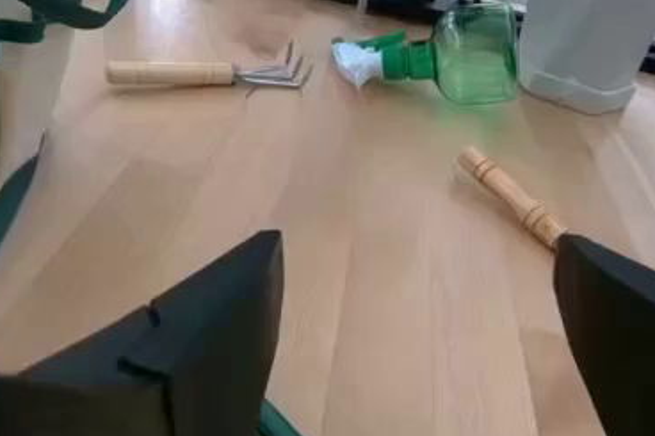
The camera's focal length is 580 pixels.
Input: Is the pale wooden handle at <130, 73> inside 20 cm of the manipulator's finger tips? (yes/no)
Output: no
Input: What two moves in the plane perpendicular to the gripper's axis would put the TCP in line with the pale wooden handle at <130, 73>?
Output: 18.3 cm to the left and 3.1 cm down
